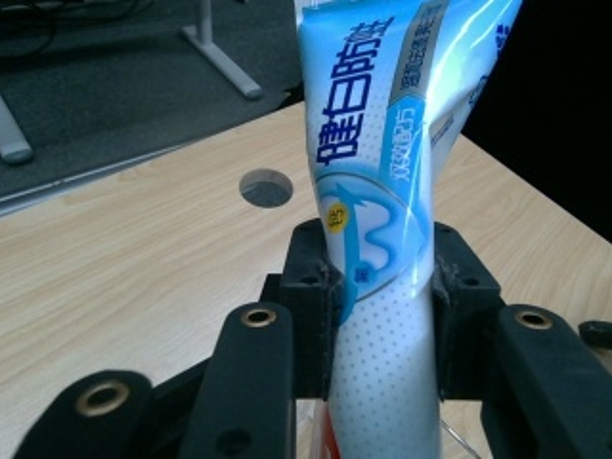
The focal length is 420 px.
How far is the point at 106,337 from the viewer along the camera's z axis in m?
0.28

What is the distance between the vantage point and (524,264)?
374 mm

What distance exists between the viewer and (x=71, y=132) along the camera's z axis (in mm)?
1253

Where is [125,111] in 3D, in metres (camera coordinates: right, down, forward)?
(-0.568, -0.372, 1.343)

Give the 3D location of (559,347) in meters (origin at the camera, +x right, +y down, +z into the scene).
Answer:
(0.040, 0.019, 0.063)

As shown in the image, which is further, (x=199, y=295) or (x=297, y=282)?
(x=199, y=295)

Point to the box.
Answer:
[450,444]

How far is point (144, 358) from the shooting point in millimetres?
279

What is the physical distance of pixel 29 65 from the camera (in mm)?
1403

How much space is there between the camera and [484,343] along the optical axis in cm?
7.7

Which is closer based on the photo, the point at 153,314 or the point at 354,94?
the point at 354,94

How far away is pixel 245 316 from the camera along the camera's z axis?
0.07 meters

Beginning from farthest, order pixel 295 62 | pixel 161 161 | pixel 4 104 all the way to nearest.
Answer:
pixel 295 62, pixel 4 104, pixel 161 161

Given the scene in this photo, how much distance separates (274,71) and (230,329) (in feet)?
5.49

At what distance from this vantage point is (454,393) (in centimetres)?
8.1

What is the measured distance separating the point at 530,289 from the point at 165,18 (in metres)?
1.82

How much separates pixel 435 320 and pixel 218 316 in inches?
9.51

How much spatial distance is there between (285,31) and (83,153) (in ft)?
3.41
